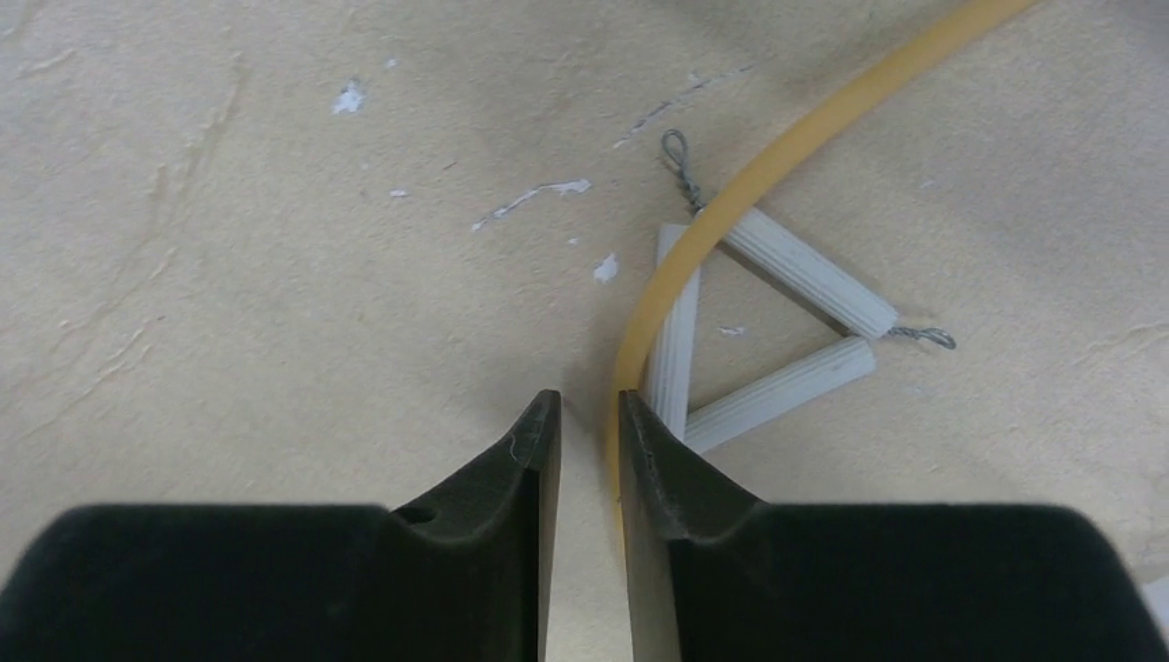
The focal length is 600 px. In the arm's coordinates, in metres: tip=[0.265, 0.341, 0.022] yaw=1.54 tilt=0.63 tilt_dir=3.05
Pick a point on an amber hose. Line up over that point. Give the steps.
Amber hose: pixel (943, 40)
Where the gripper would land: (587, 386)
Offset right in the image ≈ 0.082 m
Offset up in the image ≈ 0.085 m
Image right, in the arm's axes = (cos(yaw), sin(yaw)) = (cos(1.54), sin(1.54)) = (0.031, 1.000)
Image up, in the arm's axes = (-sin(yaw), cos(yaw)) = (-1.000, 0.031)
Move = offset right × image right + offset up × image up = 0.082 × (0.031, 1.000) + 0.085 × (-1.000, 0.031) = (-0.082, 0.085) m
Target = tip + move = (0.265, 0.341) + (-0.082, 0.085) = (0.183, 0.426) m
Distance to move = √((-0.082)² + 0.085²) = 0.118 m
Lined up to begin with (within 0.02 m)? 0.118 ≥ 0.02, so no
